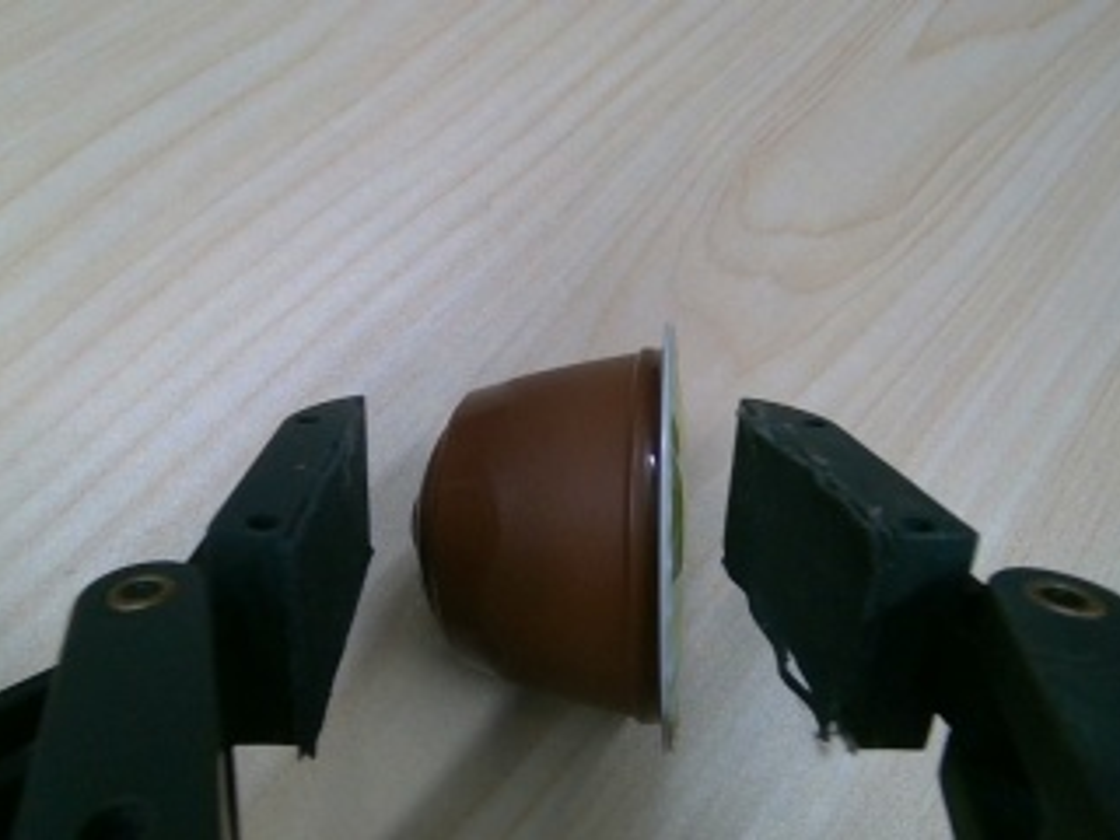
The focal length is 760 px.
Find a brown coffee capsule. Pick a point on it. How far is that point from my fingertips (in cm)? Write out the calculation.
Where the fingertips would meet: pixel (551, 470), depth ≈ 11.4 cm
Brown coffee capsule: pixel (544, 512), depth ≈ 9.4 cm
Ahead = object depth − fingertip depth = 9.4 − 11.4 = -2.0 cm
Right of the fingertips ≈ -0.3 cm
Down from the fingertips ≈ 0.4 cm
Total distance = √(ahead² + right² + down²) = √((-2.0)² + (-0.3)² + 0.4²) = 2.1 cm
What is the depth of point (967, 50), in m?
0.181
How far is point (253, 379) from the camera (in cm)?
13.4
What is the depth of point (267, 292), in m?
0.141
